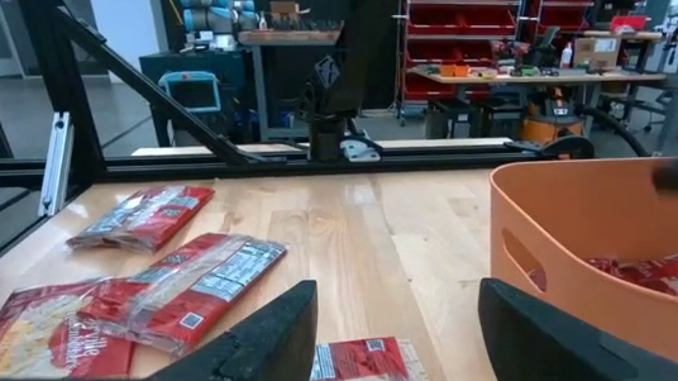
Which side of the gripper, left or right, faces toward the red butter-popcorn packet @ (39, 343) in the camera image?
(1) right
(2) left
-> (2) left
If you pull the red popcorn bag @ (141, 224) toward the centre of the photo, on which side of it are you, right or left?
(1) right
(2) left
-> (1) right
